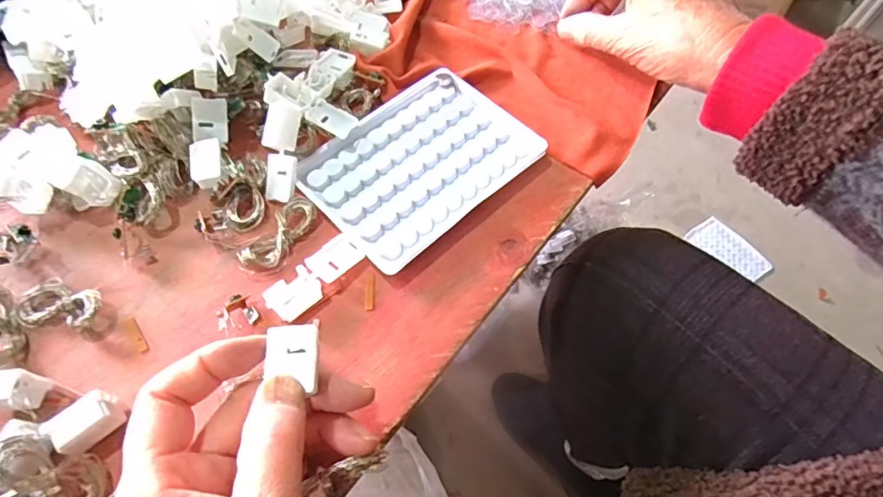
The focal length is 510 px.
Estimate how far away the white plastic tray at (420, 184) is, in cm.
31.1
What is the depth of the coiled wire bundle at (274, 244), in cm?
28.5
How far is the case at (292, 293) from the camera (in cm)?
26.8
